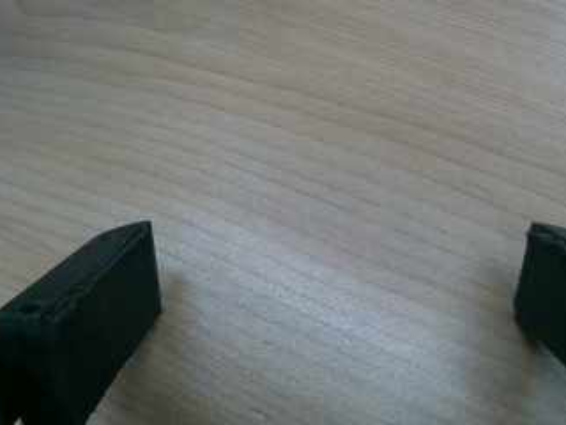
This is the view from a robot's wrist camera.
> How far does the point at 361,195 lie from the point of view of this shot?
The camera sees the point at 361,195 at a depth of 110 mm.
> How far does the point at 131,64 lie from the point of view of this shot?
The camera sees the point at 131,64 at a depth of 138 mm.
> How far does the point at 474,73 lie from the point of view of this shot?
The camera sees the point at 474,73 at a depth of 129 mm.
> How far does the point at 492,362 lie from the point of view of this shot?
The camera sees the point at 492,362 at a depth of 88 mm.
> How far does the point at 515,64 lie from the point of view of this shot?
The camera sees the point at 515,64 at a depth of 130 mm.
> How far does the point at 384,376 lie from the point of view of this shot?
The camera sees the point at 384,376 at a depth of 88 mm.
